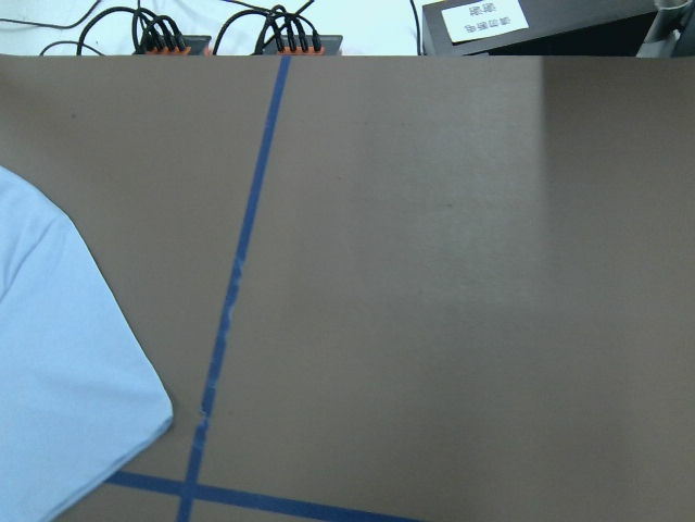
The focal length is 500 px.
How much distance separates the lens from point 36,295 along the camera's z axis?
0.449 m

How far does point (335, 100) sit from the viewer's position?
1.578 ft

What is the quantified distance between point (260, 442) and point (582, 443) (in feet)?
0.751

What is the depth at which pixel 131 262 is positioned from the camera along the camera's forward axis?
1.467 ft

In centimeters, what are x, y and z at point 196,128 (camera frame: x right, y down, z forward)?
(-15.0, -12.8, 49.2)

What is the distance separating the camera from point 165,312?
0.425m

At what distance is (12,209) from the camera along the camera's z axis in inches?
19.19

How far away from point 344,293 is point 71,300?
24.3cm

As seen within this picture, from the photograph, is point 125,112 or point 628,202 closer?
point 628,202

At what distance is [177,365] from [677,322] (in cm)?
38.1

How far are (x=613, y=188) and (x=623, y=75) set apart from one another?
116 millimetres

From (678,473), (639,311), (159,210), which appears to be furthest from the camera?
(159,210)

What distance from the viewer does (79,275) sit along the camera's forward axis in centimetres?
45.0

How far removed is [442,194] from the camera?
0.429 m

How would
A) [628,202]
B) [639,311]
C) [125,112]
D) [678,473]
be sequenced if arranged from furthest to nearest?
[125,112], [628,202], [639,311], [678,473]

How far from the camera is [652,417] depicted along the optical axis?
1.129ft

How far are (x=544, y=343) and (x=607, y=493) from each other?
4.12 inches

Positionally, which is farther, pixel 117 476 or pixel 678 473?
pixel 117 476

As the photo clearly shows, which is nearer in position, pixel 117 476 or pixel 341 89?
pixel 117 476

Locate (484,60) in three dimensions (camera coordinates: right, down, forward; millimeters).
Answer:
(128, -188, 474)

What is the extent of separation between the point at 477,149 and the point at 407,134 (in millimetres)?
64

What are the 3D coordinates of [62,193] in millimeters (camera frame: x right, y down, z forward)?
(-278, -64, 487)

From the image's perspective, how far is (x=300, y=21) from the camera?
0.633m
